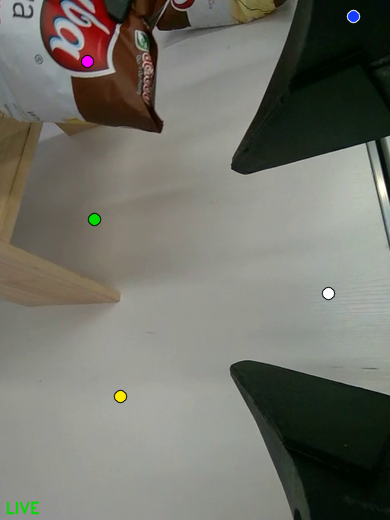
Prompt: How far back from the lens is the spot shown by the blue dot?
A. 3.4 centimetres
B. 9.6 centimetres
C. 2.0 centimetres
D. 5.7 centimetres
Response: D

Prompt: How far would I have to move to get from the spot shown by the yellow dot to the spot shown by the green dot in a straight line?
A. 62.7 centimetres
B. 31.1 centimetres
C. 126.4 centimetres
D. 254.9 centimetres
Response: B

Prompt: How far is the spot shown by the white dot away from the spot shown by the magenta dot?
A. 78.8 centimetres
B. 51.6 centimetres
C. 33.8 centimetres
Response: C

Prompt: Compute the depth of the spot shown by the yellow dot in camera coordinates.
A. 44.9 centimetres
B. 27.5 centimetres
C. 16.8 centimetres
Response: A

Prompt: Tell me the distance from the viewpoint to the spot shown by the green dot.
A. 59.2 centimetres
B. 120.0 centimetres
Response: A

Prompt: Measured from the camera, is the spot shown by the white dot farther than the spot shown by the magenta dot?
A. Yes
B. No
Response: A

